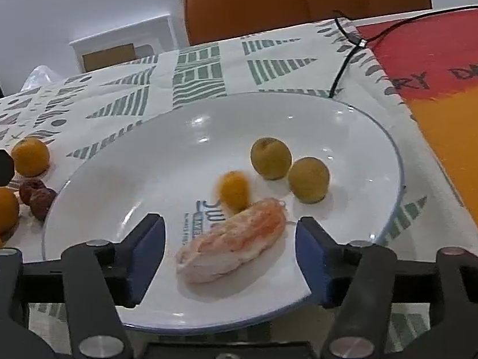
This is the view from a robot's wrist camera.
range to the white plate: 0.302 meters
the brownish-green fruit seen at <271, 158> - width: 0.025 meters
the brownish-green fruit seen at <271, 158> range from camera: 0.259 meters
